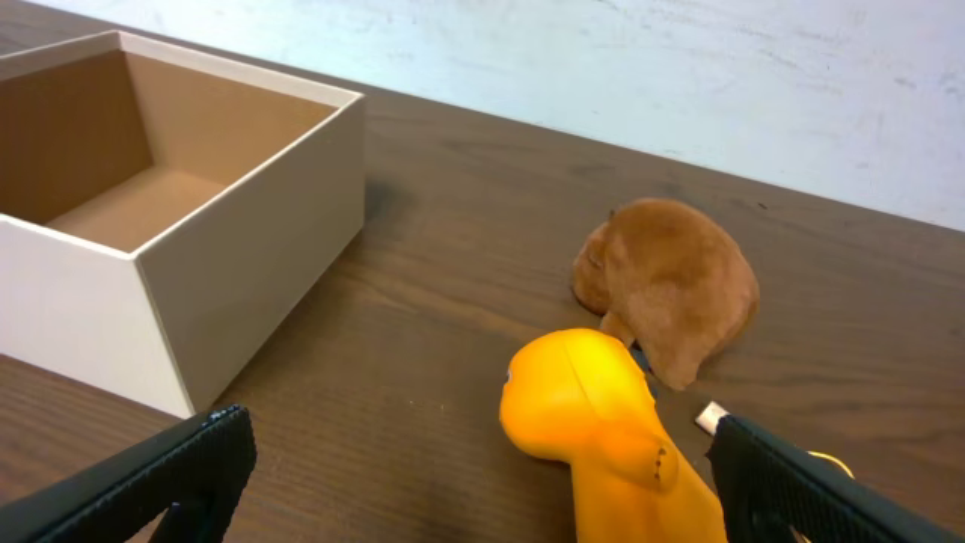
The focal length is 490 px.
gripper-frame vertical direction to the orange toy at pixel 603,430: Down.
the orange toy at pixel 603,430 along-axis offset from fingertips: 0.08 meters.
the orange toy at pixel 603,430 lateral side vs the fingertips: Right.
